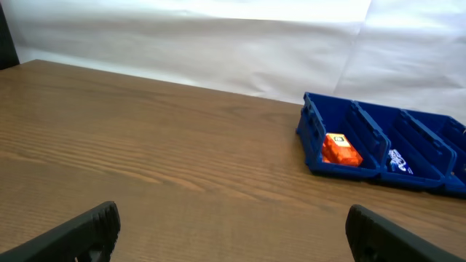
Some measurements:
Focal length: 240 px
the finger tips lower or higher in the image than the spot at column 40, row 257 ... higher
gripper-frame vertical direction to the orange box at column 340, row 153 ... down
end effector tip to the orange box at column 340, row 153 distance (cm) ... 32.6
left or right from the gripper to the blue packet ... right
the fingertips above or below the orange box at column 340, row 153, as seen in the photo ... below
